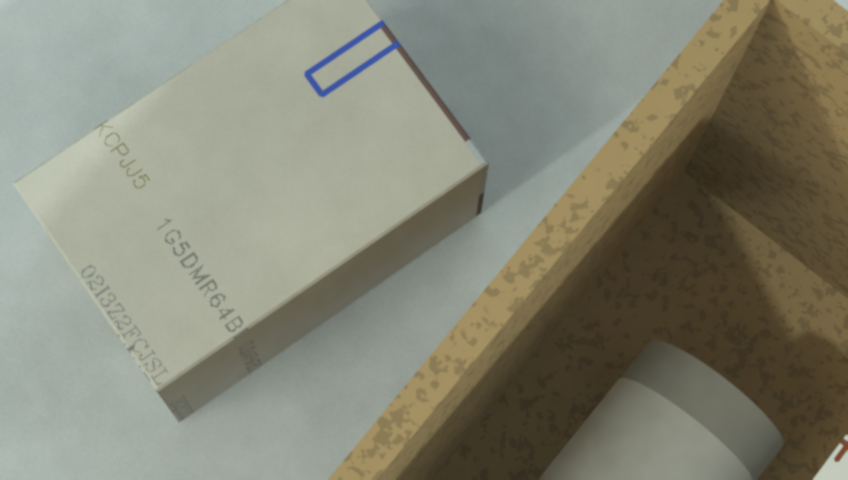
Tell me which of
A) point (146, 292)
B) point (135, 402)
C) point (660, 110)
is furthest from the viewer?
point (135, 402)

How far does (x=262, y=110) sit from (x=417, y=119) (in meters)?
0.045

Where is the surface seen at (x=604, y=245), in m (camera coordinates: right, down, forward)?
(0.051, 0.002, 0.604)

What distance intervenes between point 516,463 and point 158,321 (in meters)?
0.126

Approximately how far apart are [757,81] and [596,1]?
134 mm

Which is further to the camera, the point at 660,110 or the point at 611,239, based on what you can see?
the point at 611,239

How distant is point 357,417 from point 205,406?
48 millimetres

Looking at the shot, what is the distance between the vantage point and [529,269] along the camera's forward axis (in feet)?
1.651

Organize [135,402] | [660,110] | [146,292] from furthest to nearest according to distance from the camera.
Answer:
[135,402], [146,292], [660,110]

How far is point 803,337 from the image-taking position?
2.199ft

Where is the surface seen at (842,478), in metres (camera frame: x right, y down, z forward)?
(0.094, 0.054, 0.480)

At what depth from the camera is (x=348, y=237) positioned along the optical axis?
61.4cm

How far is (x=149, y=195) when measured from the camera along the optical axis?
61.6 centimetres

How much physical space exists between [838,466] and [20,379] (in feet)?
0.948

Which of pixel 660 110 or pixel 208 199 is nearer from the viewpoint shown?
pixel 660 110

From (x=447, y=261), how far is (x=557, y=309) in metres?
0.069

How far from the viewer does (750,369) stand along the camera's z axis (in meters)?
0.668

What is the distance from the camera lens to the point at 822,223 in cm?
63.1

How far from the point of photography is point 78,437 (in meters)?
0.664

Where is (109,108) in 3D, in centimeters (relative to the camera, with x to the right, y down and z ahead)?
(-10.2, -4.3, 68.8)

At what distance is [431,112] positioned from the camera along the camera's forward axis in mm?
623

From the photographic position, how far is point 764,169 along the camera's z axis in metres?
0.627

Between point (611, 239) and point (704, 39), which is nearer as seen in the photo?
point (704, 39)
